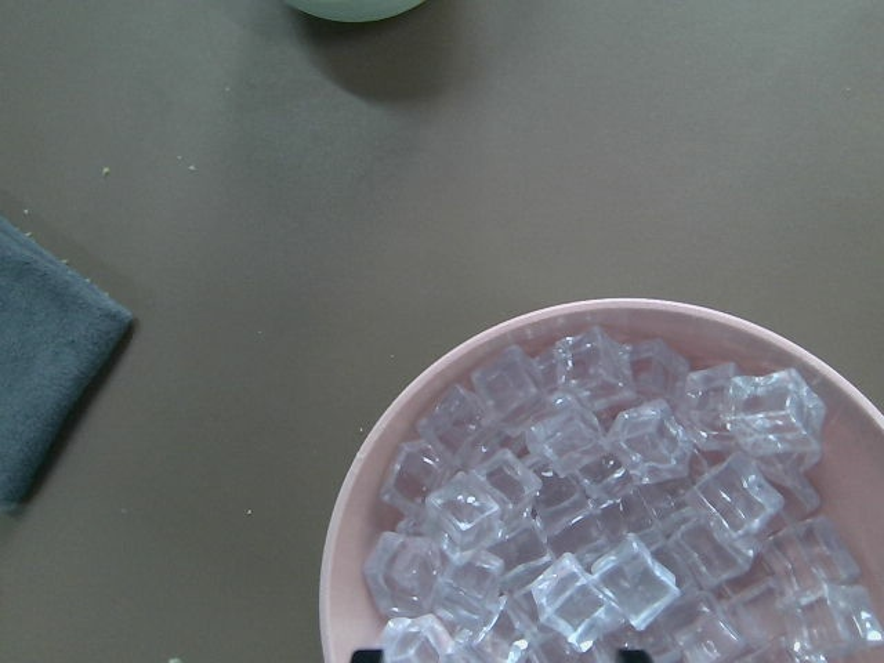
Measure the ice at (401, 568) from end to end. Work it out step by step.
Real size ≈ 3.1 cm
Edges: (394, 616), (407, 537)
Apparent size = √((407 − 394)² + (616 − 537)²) = 80 px
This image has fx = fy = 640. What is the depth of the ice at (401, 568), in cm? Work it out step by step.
Depth = focal length × real size / apparent size = 640 × 3.1 / 80 = 24.8 cm
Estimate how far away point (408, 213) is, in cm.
32.3
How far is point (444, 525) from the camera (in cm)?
23.5
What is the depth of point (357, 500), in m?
0.225
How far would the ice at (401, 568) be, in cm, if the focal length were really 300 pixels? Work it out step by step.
Depth = focal length × real size / apparent size = 300 × 3.1 / 80 = 11.6 cm
